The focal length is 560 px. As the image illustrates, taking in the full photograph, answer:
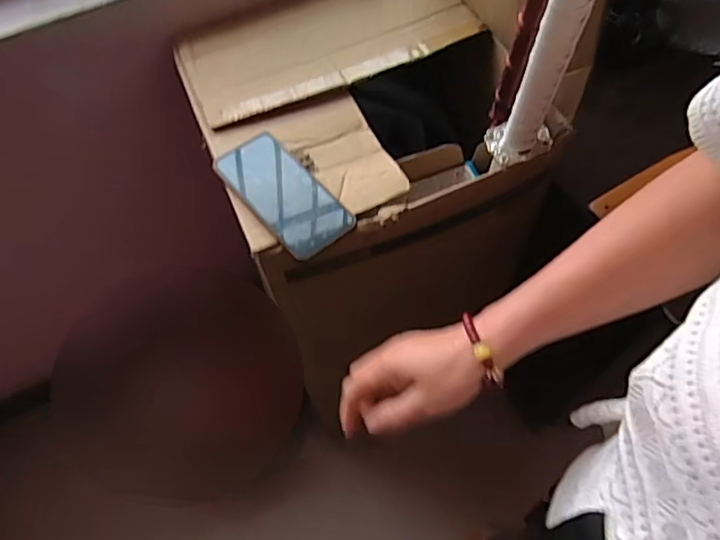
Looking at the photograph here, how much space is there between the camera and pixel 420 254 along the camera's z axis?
0.714 m

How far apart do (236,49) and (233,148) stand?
0.163 m

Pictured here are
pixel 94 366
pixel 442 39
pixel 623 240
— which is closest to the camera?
pixel 623 240

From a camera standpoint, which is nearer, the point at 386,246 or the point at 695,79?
the point at 386,246

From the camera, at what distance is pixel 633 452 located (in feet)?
0.955

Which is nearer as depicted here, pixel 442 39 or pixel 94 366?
pixel 442 39

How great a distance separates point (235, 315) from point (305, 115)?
75.3 centimetres

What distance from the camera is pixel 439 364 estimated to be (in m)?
0.430

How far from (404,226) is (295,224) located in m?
0.115

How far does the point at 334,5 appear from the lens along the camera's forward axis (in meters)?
0.738

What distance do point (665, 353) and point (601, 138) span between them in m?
0.580

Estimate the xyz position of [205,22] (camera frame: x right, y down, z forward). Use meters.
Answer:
(-0.209, -0.334, 0.747)

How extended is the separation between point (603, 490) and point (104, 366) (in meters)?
1.161

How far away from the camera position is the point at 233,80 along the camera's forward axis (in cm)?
68.0

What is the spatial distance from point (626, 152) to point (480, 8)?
0.924 feet

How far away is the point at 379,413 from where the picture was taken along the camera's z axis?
0.454 meters

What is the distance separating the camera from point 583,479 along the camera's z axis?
1.372 feet

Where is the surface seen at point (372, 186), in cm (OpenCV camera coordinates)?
(1.3, -8.9, 60.5)

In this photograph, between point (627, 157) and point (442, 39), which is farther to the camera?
point (627, 157)

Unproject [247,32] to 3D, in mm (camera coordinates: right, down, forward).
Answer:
(-147, -309, 723)

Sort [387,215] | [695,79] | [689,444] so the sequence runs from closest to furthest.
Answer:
1. [689,444]
2. [387,215]
3. [695,79]

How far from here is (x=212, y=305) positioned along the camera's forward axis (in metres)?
1.285

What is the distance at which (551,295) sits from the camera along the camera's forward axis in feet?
1.364
